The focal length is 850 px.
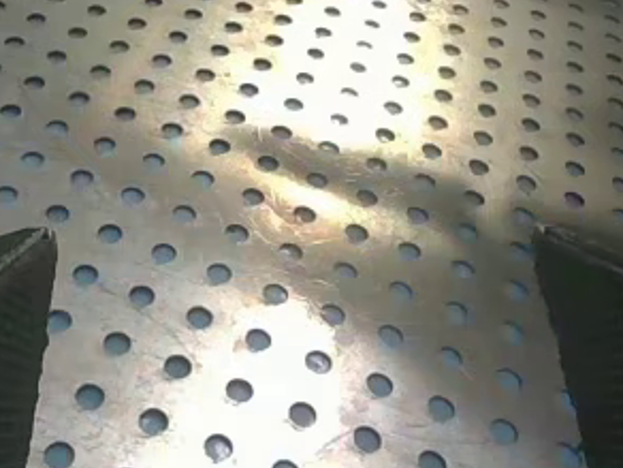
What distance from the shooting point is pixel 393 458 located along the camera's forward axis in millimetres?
190

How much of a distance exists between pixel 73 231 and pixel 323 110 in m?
0.09

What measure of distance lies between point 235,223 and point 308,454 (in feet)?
0.22

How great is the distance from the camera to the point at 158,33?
10.74 inches

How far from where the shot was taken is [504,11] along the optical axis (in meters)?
0.33

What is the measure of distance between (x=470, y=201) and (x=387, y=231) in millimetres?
33

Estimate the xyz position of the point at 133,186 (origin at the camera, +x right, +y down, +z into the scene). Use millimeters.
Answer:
(-48, -13, 225)

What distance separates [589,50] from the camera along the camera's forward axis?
0.33m

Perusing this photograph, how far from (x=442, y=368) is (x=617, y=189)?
3.96 inches

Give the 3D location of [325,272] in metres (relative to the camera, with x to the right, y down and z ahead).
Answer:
(0.003, 0.010, 0.221)

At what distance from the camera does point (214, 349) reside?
0.20 m

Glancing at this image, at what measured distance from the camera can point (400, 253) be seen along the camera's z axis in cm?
23.1

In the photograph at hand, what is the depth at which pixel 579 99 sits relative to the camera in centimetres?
30.2

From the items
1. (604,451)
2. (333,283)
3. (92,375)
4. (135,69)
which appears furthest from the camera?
(135,69)

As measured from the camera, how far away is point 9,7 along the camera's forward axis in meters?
0.27

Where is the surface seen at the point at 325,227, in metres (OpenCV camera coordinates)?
(0.003, -0.002, 0.231)

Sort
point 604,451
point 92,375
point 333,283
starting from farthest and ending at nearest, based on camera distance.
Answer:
point 333,283
point 92,375
point 604,451

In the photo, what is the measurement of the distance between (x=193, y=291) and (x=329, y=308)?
0.03 metres

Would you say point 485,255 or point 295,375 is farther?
point 485,255

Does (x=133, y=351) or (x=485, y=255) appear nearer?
(x=133, y=351)

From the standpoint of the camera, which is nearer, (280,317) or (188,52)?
(280,317)

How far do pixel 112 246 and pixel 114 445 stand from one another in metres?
0.05

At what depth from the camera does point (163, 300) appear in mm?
203
